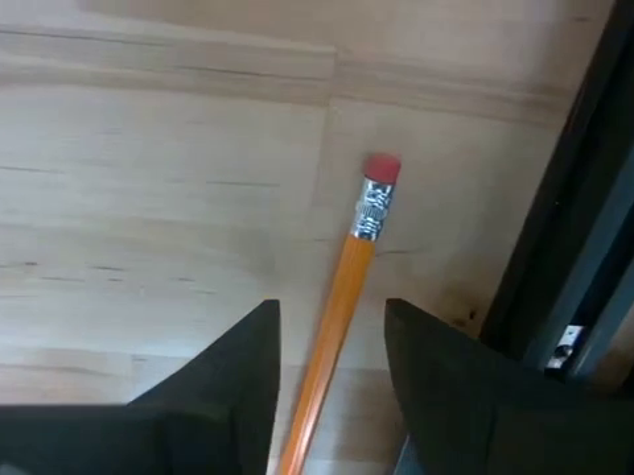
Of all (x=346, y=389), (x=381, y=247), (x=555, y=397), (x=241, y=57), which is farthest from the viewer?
(x=346, y=389)

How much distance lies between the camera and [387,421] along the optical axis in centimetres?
14.9

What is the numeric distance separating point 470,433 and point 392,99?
0.230 feet

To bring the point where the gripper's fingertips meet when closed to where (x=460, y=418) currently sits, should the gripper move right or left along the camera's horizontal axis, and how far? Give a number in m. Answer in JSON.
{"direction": "right", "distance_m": 0.018}

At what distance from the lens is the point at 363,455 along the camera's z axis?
0.157 metres

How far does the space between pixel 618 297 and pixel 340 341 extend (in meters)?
0.069

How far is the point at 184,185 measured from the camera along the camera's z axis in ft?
0.340

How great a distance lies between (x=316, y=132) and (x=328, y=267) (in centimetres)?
3.7

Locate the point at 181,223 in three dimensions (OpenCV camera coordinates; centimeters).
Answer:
(-3.5, -0.4, 10.8)

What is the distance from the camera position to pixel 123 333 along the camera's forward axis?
0.122m

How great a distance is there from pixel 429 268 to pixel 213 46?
0.259 ft

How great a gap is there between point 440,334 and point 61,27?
9.9 centimetres

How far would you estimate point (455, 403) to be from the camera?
0.072m

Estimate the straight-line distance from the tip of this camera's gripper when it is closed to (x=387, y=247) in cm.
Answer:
2.3

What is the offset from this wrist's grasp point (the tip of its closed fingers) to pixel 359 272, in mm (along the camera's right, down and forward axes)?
(6, -10, 5)

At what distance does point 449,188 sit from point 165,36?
7.5 cm

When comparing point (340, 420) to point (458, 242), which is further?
point (340, 420)

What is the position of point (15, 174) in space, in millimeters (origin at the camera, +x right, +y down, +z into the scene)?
(-72, -15, 98)

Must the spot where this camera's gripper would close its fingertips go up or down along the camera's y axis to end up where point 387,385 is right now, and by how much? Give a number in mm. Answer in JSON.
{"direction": "down", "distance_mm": 29}

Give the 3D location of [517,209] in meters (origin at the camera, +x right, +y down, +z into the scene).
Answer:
(0.052, -0.007, 0.115)

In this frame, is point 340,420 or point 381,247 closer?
point 381,247

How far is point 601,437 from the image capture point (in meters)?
0.043

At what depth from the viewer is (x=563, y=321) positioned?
0.347ft

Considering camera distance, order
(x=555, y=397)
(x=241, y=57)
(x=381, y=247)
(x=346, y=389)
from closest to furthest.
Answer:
(x=555, y=397)
(x=241, y=57)
(x=381, y=247)
(x=346, y=389)

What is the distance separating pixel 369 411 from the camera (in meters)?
0.146

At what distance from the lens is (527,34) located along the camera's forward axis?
0.096 m

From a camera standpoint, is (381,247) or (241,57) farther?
(381,247)
